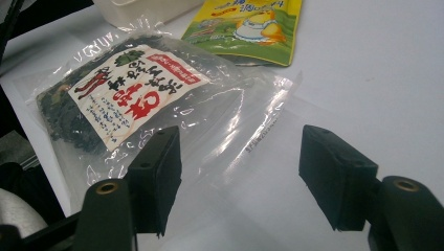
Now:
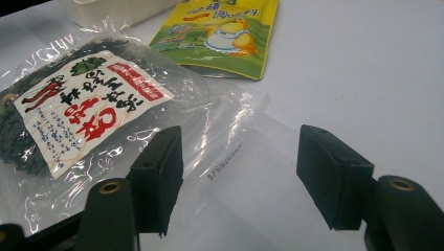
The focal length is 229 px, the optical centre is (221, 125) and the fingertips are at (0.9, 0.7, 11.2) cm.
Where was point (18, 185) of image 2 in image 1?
[78, 158]
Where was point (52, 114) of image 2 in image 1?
[102, 99]
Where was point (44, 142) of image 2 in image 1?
[97, 122]
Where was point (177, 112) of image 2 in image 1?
[214, 93]
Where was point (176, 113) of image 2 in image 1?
[213, 94]
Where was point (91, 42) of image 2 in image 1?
[129, 38]
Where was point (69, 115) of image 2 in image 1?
[117, 99]
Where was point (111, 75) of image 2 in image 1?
[151, 64]
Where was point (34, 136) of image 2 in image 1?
[88, 118]
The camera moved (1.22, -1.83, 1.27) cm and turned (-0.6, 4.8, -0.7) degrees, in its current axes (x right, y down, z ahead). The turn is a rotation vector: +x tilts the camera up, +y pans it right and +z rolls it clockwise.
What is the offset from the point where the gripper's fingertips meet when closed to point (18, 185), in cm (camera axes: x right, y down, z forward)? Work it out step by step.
Same point in image 1: (78, 158)
Lens distortion: small
Without the rotation = (78, 158) rotated by (0.6, -4.8, 0.7) degrees = (50, 155)
Disparity in x = 50 - 18 = 32 px
Pixels from centre = 50 - 221 = -171 px
Depth = (focal length * move right - pixels from centre * move ahead) / disparity = (229 * 1.22 - (-171) * 1.27) / 32 = (279.38 - (-217.17)) / 32 = 496.55 / 32 = 15.5 cm
Right of the camera ~ -13.9 cm
Down from the camera ~ 4.1 cm
From the fingertips = (right, down, depth) - fingertips = (-13.9, 4.1, 15.5) - (0.9, 0.7, 11.2) = (-14.8, 3.4, 4.3) cm
Between the fingers? no
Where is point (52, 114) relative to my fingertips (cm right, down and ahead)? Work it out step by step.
Same point in image 1: (102, 99)
Lens distortion: small
Without the rotation = (102, 99) rotated by (0.6, -4.8, 0.7) degrees = (77, 94)
Disparity in x = 77 - 52 = 25 px
Pixels from centre = 77 - 221 = -144 px
Depth = (focal length * move right - pixels from centre * move ahead) / disparity = (229 * 1.22 - (-144) * 1.27) / 25 = (279.38 - (-182.88)) / 25 = 462.26 / 25 = 18.5 cm
Right of the camera = (x - centre x) * depth / focal length = (52 - 221) * 18.5 / 229 = -13.7 cm
Down from the camera = (y - centre y) * depth / focal length = (114 - 125) * 18.5 / 229 = -0.9 cm
From the fingertips = (right, down, depth) - fingertips = (-13.7, -0.9, 18.5) - (0.9, 0.7, 11.2) = (-14.6, -1.6, 7.3) cm
Between the fingers? no
